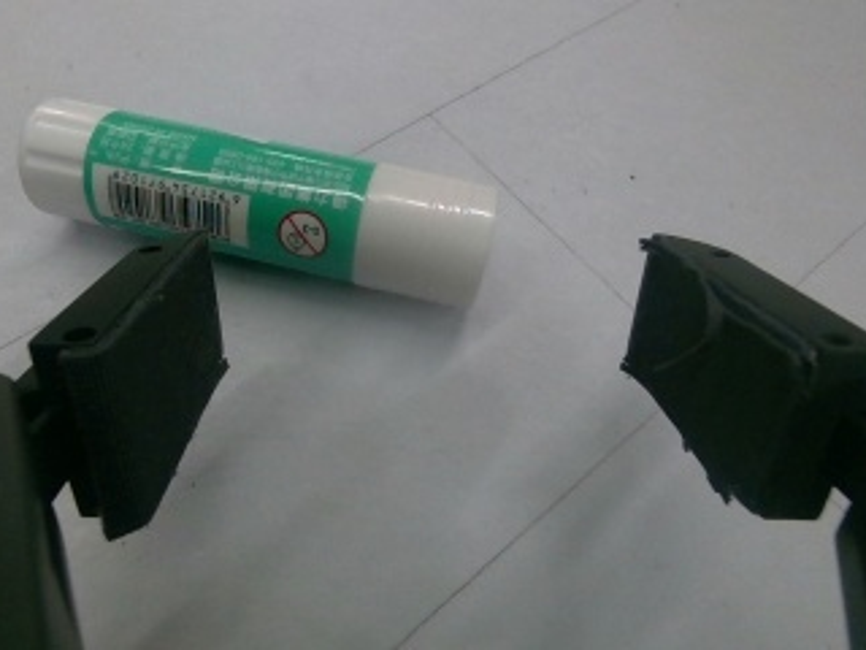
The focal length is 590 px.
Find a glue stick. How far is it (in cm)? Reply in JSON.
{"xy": [380, 226], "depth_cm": 11.6}
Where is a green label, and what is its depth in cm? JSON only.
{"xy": [177, 177], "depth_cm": 11.6}
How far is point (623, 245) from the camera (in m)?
0.141
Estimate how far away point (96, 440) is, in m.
0.072
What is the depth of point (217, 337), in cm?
10.3
